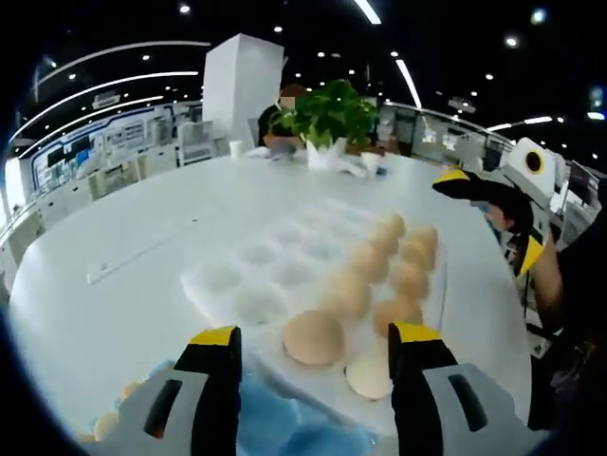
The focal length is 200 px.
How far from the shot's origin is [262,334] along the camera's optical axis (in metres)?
0.132

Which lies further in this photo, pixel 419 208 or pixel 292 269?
pixel 419 208

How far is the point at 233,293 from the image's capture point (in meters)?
0.165

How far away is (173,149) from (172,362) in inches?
103.69

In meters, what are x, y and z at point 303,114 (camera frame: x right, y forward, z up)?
(-0.026, 0.600, 0.401)

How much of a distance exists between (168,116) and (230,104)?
12.180 ft

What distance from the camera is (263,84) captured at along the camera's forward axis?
8.622 feet

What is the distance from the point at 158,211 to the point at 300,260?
377mm

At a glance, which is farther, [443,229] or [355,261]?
[443,229]

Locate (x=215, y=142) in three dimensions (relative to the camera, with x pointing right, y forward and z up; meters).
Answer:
(-1.413, 2.547, 1.353)

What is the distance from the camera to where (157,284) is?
0.642 feet

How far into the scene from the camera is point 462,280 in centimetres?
23.6

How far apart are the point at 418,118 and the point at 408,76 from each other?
169.3cm

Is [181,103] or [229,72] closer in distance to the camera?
[229,72]

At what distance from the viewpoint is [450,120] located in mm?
4146

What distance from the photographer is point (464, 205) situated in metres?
0.552

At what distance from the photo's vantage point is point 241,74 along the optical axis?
2236 millimetres
